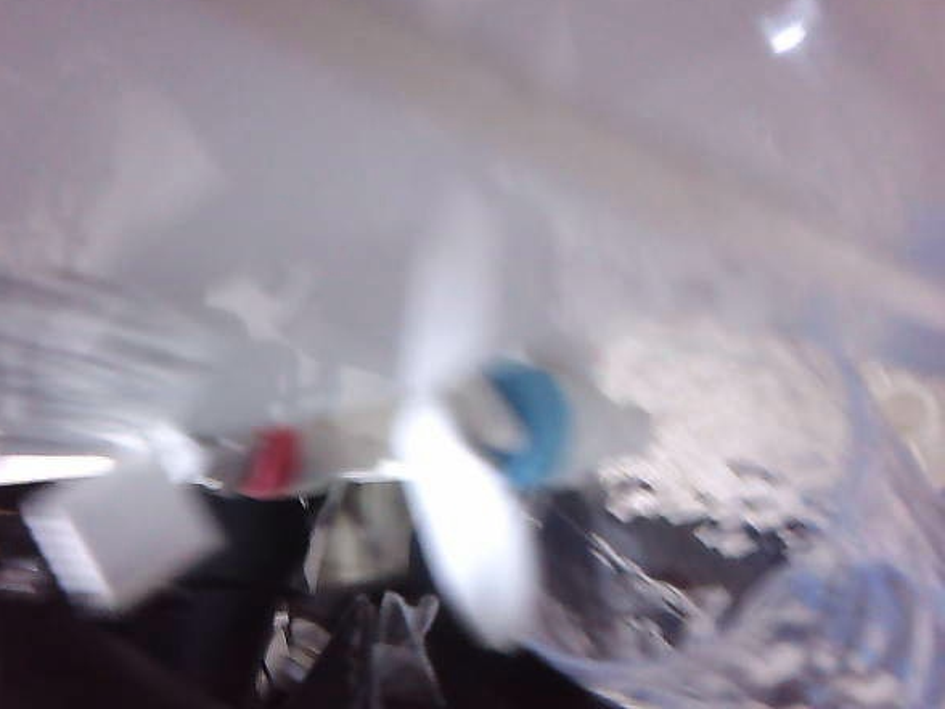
Gripper pointing at the red-collared tap at pixel column 275, row 459 with under 0.03 m of offset from its axis?
no
State the lateral offset of the blue-collared tap at pixel column 537, row 418 with respect to the gripper tips. Give it in meters. Just the number. Use signs: + is left.
-0.026
The red-collared tap at pixel column 275, row 459: how far in front of the fingers, along the direction the hand points? Give it in meters. Just the number.
0.097
